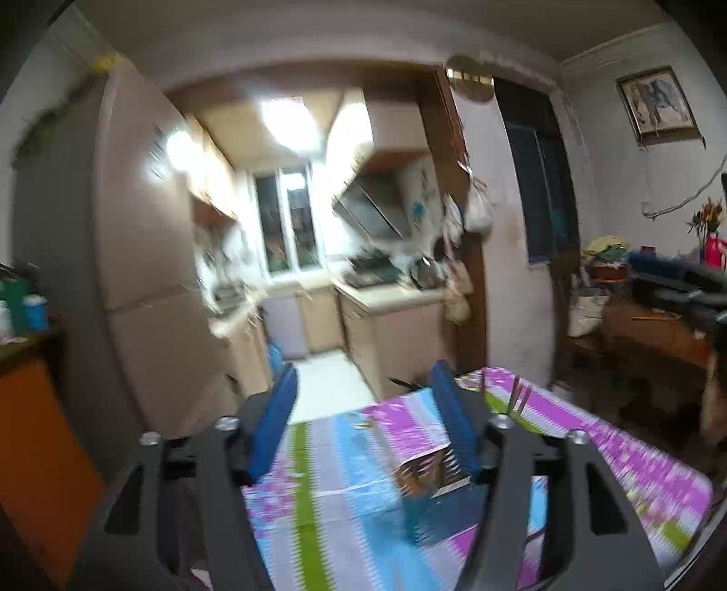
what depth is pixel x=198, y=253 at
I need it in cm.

238.7 cm

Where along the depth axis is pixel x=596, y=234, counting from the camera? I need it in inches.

63.6 in

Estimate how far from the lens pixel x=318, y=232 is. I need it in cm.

333.2 cm

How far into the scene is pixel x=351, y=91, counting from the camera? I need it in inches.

59.3 in

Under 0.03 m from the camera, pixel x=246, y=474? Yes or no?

no

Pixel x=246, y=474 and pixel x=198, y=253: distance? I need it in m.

2.876 m

